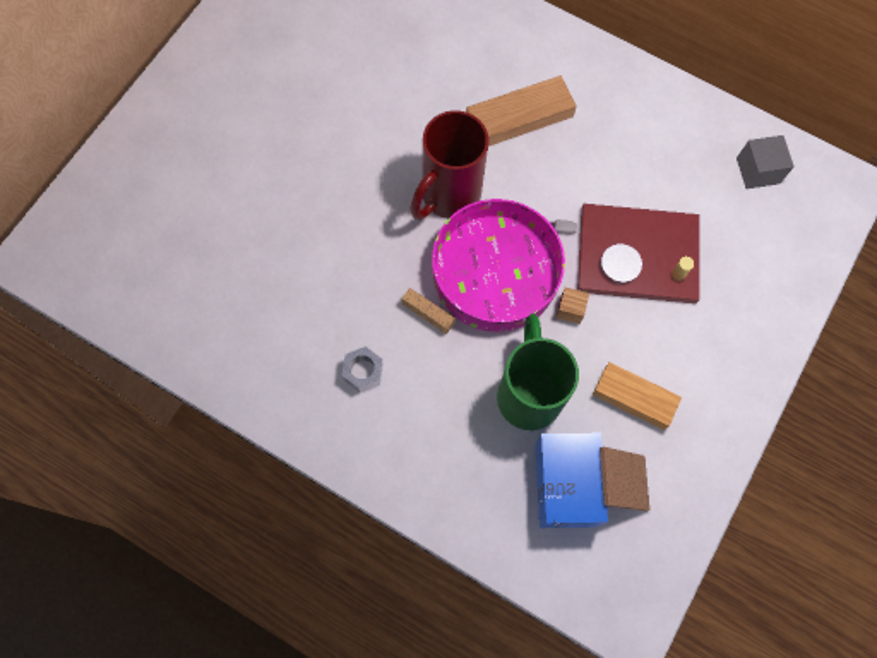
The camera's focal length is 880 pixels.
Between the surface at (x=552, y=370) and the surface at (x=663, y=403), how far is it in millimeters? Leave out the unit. 116
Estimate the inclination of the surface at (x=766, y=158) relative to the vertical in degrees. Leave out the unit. 89
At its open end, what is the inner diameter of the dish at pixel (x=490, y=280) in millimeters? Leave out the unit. 133
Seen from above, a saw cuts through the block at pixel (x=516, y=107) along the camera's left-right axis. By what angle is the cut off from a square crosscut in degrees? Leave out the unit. 65
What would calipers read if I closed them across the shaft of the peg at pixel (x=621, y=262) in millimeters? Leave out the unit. 43
